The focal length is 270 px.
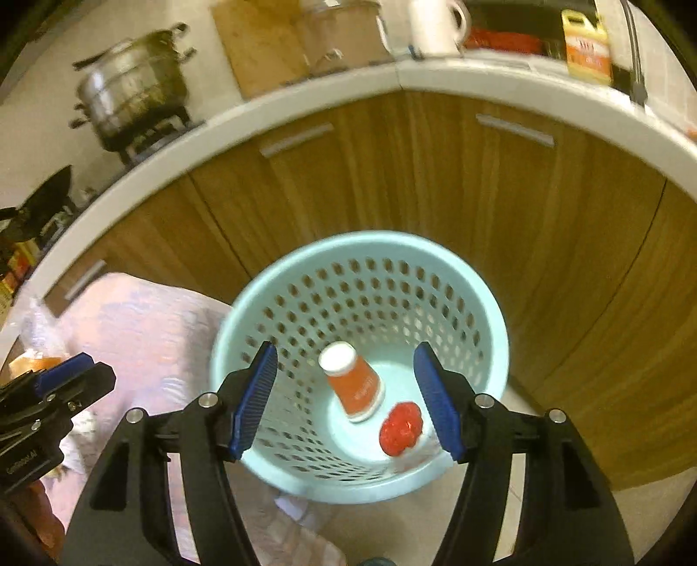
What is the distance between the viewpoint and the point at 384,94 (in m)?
0.448

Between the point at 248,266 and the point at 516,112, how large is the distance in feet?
1.878

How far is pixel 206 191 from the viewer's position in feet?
1.329

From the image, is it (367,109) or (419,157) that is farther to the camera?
(419,157)

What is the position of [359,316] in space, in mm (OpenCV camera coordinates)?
(17, 47, 384)

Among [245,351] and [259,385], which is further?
[245,351]

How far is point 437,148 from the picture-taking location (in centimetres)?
49.0

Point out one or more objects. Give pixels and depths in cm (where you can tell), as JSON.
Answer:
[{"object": "white mug", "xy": [435, 26]}, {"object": "orange paper cup", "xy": [355, 385]}, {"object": "steel pot", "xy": [130, 82]}, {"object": "pale blue perforated basket", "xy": [487, 335], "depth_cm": 19.5}, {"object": "crumpled red scrap", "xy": [401, 428]}]

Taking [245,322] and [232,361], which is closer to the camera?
[232,361]

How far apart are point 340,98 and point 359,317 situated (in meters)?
0.393

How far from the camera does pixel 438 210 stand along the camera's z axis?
0.612m

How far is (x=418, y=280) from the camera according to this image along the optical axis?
0.993 feet

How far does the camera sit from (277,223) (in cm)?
52.1

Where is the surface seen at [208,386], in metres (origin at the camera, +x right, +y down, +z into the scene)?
(-0.126, 0.094, 0.208)

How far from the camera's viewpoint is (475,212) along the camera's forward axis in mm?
500

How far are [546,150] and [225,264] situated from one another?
607mm

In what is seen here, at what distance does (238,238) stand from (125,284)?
25.4 cm

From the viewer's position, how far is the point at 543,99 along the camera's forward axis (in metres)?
0.218
